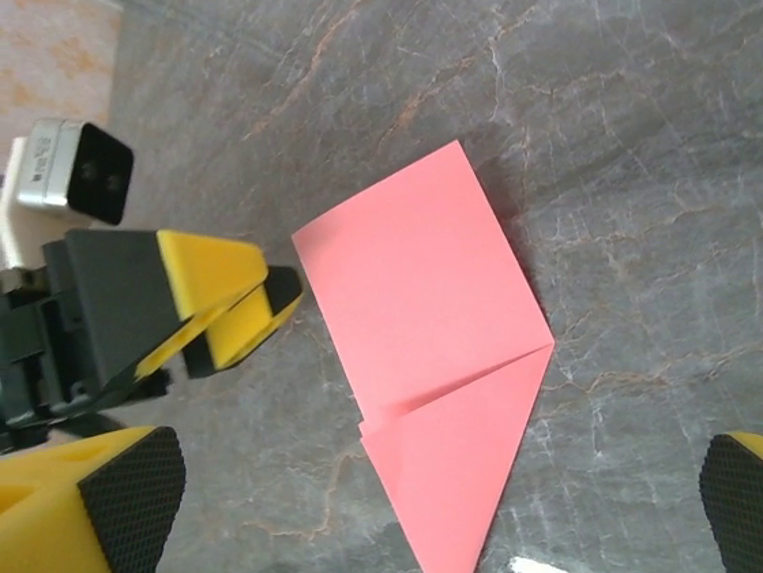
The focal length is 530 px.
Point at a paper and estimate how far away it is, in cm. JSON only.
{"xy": [440, 333], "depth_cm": 23.6}
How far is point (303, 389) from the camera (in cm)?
33.0
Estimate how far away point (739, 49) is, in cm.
18.9
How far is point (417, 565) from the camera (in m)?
0.253
